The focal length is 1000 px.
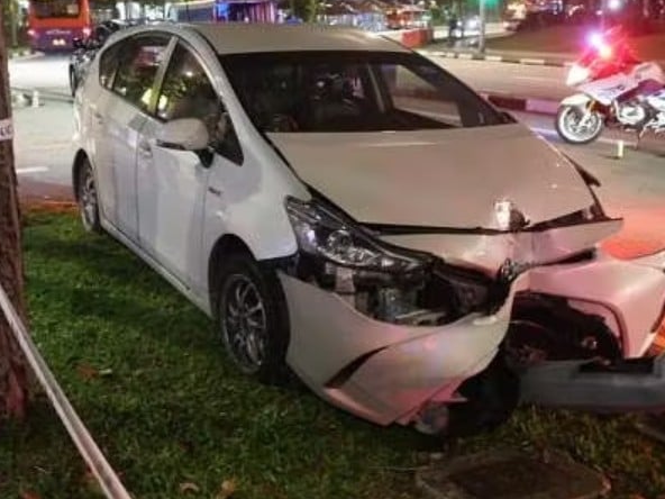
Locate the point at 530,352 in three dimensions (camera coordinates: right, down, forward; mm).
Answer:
(839, 438, 4426)

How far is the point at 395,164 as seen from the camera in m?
4.42

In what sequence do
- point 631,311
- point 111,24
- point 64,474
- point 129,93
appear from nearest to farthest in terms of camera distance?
point 64,474, point 631,311, point 129,93, point 111,24

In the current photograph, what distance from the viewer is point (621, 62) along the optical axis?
12221mm

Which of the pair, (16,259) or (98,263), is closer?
(16,259)

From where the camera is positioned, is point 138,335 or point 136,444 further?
point 138,335

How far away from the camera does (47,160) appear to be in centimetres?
1140

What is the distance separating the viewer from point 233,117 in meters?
4.77

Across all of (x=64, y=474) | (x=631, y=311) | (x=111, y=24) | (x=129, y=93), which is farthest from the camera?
(x=111, y=24)

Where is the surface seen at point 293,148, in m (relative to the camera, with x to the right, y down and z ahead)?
(-0.18, -0.45, 4.49)

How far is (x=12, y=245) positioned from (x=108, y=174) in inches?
97.0

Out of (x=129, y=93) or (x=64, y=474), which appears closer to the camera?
(x=64, y=474)

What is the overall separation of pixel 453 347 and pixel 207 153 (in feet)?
5.47

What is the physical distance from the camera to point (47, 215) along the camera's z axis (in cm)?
792

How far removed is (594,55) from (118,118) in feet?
26.3

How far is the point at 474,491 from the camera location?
3665 mm

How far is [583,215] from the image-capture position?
4.40 meters

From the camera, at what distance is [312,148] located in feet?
14.8

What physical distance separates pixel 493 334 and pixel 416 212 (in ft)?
1.89

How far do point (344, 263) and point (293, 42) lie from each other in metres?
2.07

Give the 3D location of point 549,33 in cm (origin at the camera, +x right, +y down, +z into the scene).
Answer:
(952, -958, 4546)

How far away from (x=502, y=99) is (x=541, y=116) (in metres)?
1.44

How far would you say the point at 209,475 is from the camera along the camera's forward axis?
373cm
